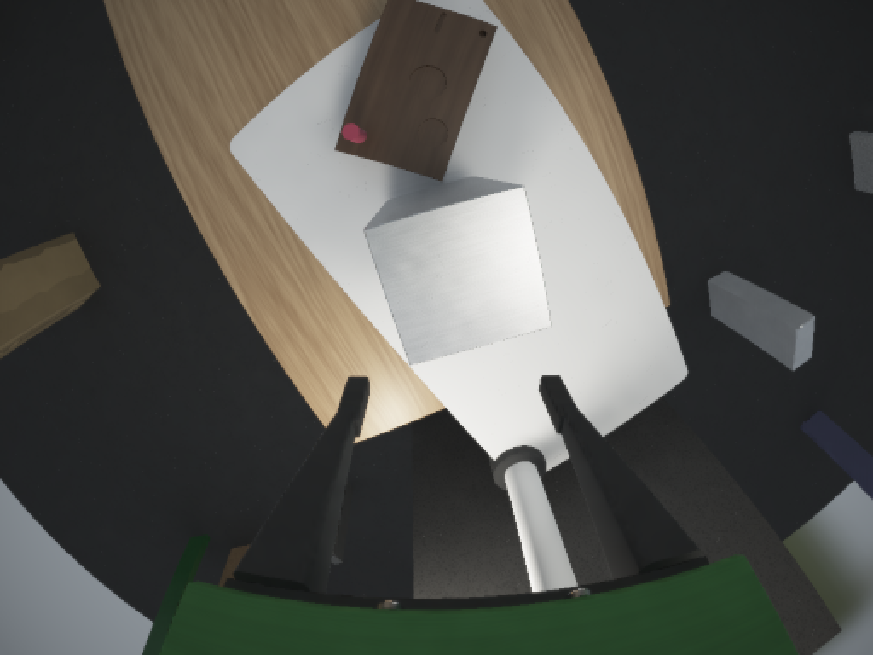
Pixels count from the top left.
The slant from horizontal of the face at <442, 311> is 0°.
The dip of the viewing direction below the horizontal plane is 67°.
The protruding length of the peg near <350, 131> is 6 centimeters.
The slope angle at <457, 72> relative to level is 0°.
